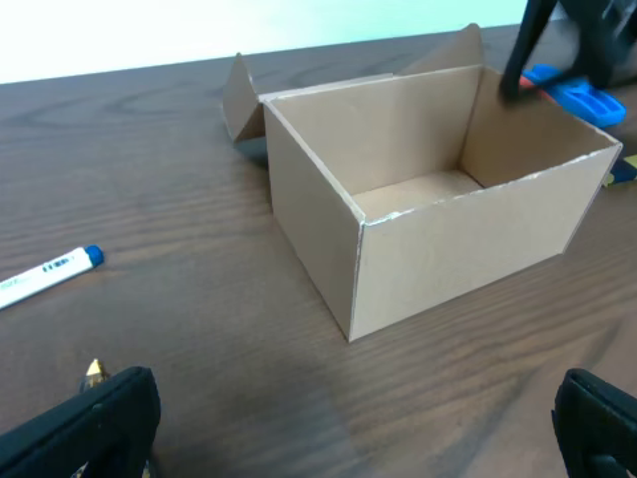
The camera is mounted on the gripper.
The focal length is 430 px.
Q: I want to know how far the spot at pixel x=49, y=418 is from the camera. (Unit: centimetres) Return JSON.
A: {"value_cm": 7.2}
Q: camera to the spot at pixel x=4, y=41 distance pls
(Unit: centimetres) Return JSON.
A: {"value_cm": 49.1}
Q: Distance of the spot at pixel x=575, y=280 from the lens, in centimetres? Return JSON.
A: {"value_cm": 30.4}
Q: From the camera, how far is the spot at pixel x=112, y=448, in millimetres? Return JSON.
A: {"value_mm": 84}
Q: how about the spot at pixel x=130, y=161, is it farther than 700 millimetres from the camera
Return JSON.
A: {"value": false}
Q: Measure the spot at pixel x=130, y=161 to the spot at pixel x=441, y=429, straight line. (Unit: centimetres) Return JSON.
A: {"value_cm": 34.3}
